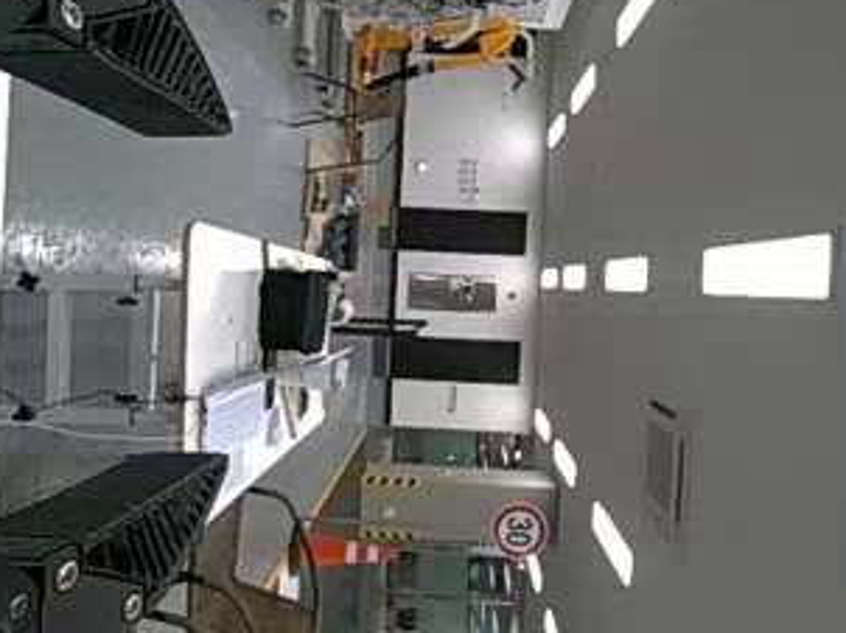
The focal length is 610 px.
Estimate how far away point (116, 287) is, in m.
1.232
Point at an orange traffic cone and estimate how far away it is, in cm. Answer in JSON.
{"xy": [334, 553], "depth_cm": 465.2}
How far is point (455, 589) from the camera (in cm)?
962.8
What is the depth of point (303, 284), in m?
1.504
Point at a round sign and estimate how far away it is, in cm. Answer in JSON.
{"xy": [522, 525], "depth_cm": 509.5}
